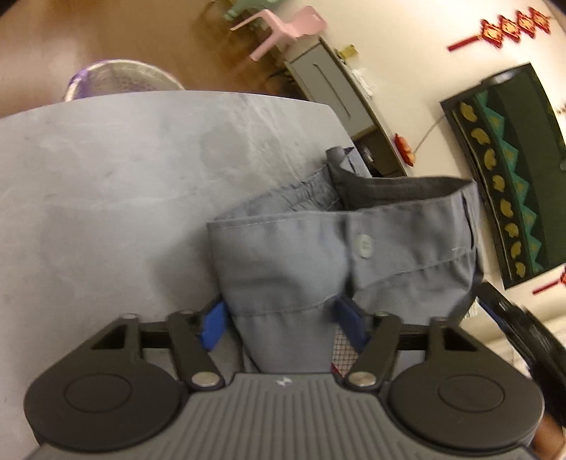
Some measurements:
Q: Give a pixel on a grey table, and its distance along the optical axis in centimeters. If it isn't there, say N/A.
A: (106, 177), 12.4 cm
